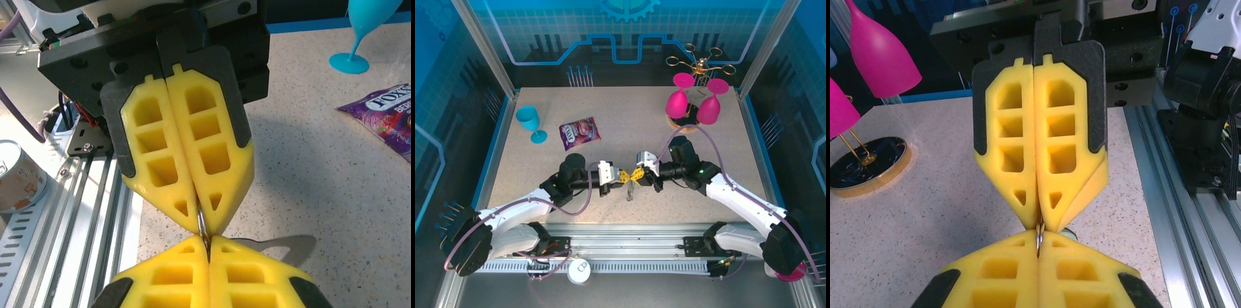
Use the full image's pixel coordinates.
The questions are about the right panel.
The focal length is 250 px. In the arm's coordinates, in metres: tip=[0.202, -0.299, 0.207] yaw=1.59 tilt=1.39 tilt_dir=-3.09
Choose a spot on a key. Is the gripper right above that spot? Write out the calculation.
Key: at (1039, 236)
Spot straight below the gripper: (1039, 245)
Error right in the picture ≈ 0.002 m
Error up in the picture ≈ -0.004 m
Picture right, in the arm's axes = (cos(yaw), sin(yaw)) = (cos(1.59), sin(1.59)) = (-0.019, 1.000)
Picture up, in the arm's axes = (-sin(yaw), cos(yaw)) = (-1.000, -0.019)
Move = error right × picture right + error up × picture up = 0.002 × (-0.019, 1.000) + (-0.004) × (-1.000, -0.019) = (0.004, 0.002) m
New position = tip + move = (0.202, -0.299) + (0.004, 0.002) = (0.206, -0.297) m
Distance to move = √(0.004² + 0.002²) = 0.004 m
Lined up (within 0.02 m)? 0.004 < 0.02, so yes
